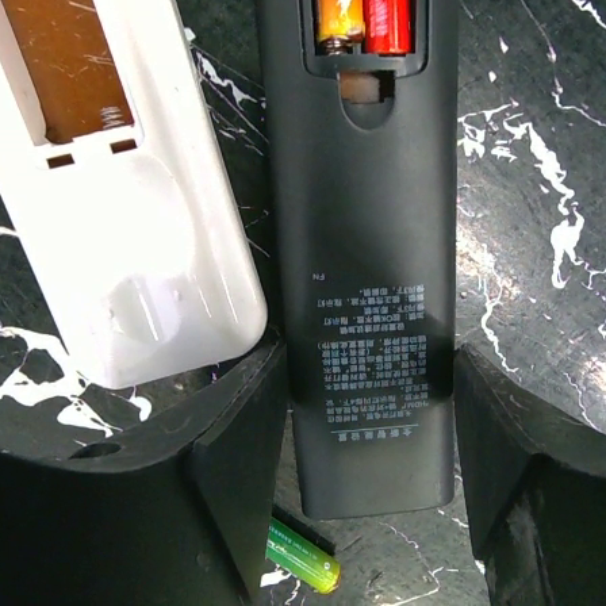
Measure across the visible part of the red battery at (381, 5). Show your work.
True size ≈ 1.0 cm
Endpoints: (364, 6), (409, 5)
Size in the image = sqrt((409 - 364)^2 + (6 - 5)^2) = 45 px
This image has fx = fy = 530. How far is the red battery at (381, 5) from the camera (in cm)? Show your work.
Distance = focal length * true size / size in the image = 530 * 1.0 / 45 = 11.8 cm
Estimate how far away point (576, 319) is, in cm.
16.6
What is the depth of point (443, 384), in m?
0.140
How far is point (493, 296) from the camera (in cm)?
15.9
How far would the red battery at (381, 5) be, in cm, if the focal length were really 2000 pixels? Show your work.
Distance = focal length * true size / size in the image = 2000 * 1.0 / 45 = 44.4 cm
